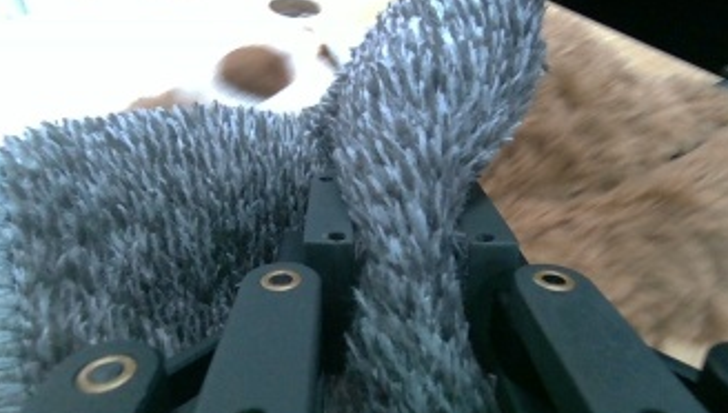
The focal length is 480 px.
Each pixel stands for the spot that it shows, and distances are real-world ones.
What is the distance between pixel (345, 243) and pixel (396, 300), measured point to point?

0.013 m

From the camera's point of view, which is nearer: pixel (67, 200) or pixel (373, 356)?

pixel (373, 356)

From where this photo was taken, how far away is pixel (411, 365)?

0.075 m

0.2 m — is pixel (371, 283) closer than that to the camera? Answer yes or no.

yes

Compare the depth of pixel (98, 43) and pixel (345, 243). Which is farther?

pixel (98, 43)

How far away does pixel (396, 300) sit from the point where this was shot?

0.079 m

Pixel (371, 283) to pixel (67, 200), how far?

0.072 m

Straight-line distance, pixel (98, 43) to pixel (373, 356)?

0.381 m

